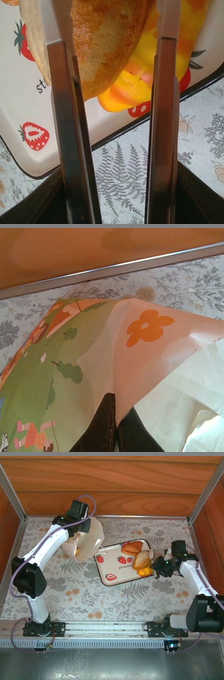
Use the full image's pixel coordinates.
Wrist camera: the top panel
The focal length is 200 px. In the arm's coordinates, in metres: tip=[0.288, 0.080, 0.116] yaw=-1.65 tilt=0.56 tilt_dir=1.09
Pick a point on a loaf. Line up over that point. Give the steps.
Loaf: at (104, 37)
Spot straight below the gripper: (120, 168)
Gap right in the picture ≈ -0.033 m
Gap up in the picture ≈ 0.063 m
Picture right, in the arm's axes = (cos(yaw), sin(yaw)) = (cos(-1.65), sin(-1.65)) = (-0.079, -0.997)
Picture up, in the arm's axes = (-sin(yaw), cos(yaw)) = (0.997, -0.079)
Move = gap right · picture right + gap up · picture up = -0.033 · (-0.079, -0.997) + 0.063 · (0.997, -0.079) = (0.065, 0.028) m
Goal = tip + move = (0.288, 0.080) + (0.065, 0.028) = (0.353, 0.108) m
Distance to move = √(0.065² + 0.028²) = 0.071 m
Lined up before moving (within 0.02 m)? 0.071 ≥ 0.02, so no
